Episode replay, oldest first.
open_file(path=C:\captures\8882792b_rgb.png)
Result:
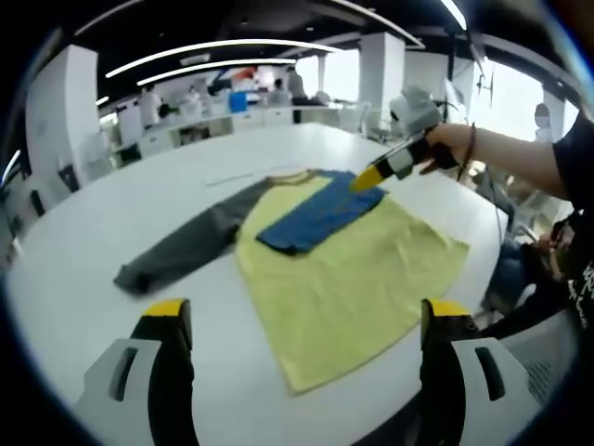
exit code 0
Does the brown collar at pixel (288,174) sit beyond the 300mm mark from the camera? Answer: Yes
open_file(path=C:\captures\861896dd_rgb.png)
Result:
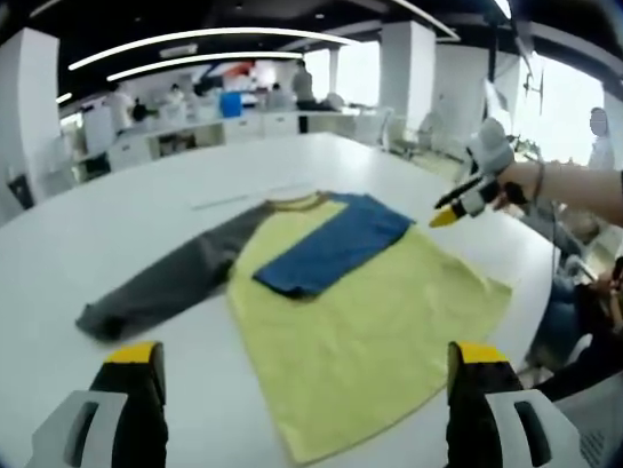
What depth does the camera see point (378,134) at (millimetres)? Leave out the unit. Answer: 2527
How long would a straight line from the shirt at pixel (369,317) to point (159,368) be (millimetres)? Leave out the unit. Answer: 230
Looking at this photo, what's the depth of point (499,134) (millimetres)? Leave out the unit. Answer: 252
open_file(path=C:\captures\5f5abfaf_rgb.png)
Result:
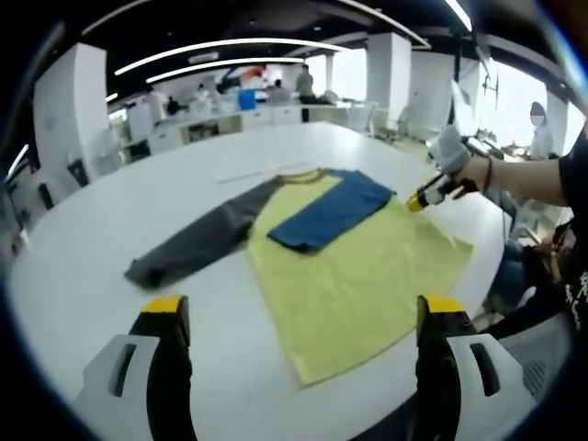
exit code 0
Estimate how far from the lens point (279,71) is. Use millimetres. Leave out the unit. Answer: 4805
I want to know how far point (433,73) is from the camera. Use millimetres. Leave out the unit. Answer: 2805
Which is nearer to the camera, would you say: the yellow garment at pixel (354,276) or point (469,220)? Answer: yellow garment at pixel (354,276)
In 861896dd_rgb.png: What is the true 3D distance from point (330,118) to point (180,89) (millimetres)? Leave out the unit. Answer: 4141
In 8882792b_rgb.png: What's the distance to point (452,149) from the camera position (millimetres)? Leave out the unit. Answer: 218
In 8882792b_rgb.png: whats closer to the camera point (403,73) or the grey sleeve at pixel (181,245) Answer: grey sleeve at pixel (181,245)
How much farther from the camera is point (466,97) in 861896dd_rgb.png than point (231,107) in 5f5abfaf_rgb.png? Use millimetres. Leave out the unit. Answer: 1336
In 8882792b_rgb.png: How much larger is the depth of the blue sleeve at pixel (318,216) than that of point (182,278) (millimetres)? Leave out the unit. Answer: 121
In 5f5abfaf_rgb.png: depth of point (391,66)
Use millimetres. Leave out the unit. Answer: 2909
